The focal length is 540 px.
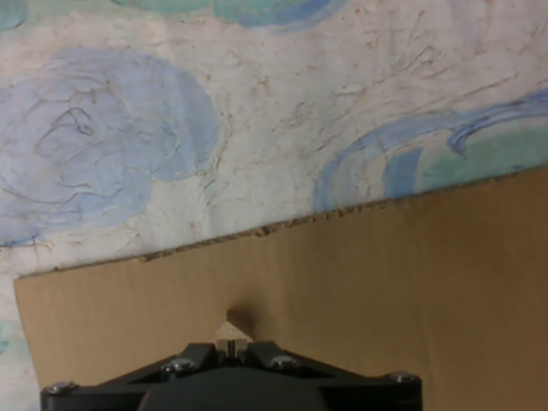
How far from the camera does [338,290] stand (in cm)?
31.7

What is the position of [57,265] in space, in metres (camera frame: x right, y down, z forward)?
(-0.127, 0.035, 0.310)

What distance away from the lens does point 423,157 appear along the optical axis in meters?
0.313

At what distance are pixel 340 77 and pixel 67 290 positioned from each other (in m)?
0.200

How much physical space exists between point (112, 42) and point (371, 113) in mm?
150

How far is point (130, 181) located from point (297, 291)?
117mm

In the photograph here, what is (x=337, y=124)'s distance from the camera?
30.8 centimetres

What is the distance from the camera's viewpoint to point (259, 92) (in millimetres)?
303

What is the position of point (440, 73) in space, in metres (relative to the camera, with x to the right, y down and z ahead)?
(0.093, -0.074, 0.307)

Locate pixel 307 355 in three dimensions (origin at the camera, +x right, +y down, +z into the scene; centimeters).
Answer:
(2.0, 8.9, 32.1)

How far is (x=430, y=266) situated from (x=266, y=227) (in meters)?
0.097

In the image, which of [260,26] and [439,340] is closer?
[260,26]

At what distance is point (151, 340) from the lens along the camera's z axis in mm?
316

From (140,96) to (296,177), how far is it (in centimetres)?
10.0

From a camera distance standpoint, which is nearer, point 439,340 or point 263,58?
point 263,58

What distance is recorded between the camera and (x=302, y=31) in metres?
0.299

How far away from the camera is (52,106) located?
295mm

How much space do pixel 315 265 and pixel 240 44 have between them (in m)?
0.133

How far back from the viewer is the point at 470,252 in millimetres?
317

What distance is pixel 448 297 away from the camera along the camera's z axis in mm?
320
